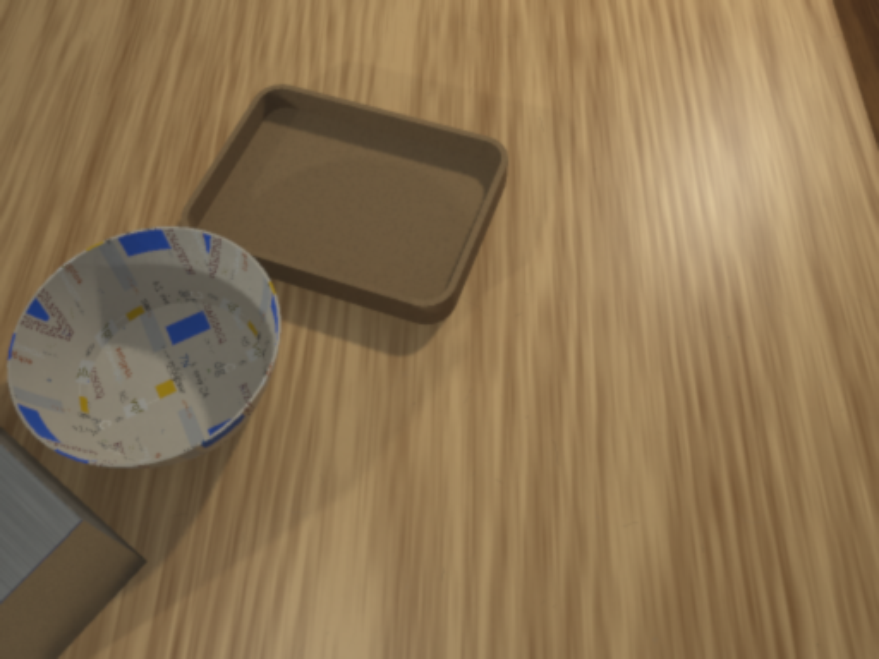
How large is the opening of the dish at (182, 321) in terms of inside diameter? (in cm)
~12.2 cm

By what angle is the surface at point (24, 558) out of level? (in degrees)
~0 deg

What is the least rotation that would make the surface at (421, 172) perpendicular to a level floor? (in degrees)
~90 deg

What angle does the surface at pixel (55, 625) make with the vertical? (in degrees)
~0 deg

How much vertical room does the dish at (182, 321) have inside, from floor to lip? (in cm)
~4.4 cm

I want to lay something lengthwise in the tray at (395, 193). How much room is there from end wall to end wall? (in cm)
~15.0 cm

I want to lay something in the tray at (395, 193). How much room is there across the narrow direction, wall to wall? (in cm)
~11.1 cm

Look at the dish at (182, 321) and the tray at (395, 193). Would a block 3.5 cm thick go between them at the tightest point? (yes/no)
no

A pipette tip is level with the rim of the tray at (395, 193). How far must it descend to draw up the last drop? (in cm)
~1.6 cm

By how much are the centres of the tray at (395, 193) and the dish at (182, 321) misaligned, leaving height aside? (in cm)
~13.6 cm

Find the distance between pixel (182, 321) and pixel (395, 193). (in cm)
~13.7 cm

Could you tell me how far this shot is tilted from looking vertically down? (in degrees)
~29 deg

